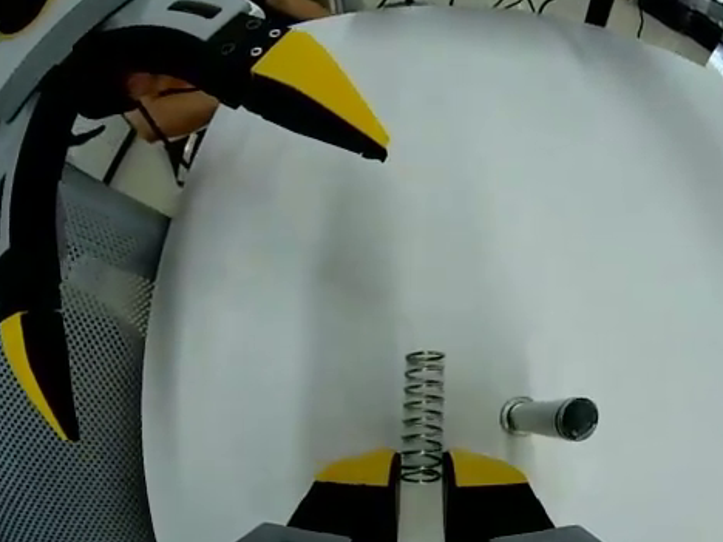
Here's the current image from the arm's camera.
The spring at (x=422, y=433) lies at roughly 12.1cm from the camera.
